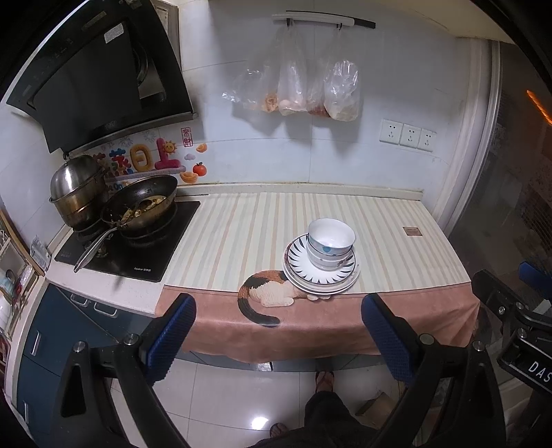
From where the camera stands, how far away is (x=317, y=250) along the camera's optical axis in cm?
47.7

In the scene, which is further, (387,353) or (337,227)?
(337,227)

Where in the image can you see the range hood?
(100, 79)

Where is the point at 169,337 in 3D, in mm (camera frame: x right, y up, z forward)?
(-50, -48, 80)

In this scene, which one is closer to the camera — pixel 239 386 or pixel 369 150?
pixel 369 150

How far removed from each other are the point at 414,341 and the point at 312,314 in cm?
42.5

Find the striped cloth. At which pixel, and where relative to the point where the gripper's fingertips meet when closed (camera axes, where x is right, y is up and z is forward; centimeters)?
(242, 234), offset (-11.7, 3.3, 54.2)

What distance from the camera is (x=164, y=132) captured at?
679 millimetres

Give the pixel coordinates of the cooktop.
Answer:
[138,255]

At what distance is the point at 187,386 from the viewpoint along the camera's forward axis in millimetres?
899

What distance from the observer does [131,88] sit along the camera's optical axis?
1.226ft

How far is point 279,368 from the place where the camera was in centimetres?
88.3

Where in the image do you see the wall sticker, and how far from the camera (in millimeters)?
(151,156), 744 millimeters

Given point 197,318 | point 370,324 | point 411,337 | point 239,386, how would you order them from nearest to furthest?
point 411,337
point 370,324
point 197,318
point 239,386

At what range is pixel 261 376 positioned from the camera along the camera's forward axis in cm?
98.6

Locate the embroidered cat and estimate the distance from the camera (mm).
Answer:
[269,293], 512 mm

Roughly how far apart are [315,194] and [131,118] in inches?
31.30

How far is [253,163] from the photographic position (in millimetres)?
786

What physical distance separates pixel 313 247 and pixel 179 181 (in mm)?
675

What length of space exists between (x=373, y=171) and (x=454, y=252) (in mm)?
464

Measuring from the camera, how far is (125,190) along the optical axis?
0.669 meters

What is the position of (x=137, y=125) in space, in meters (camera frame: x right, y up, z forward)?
(-0.511, 0.393, 0.566)
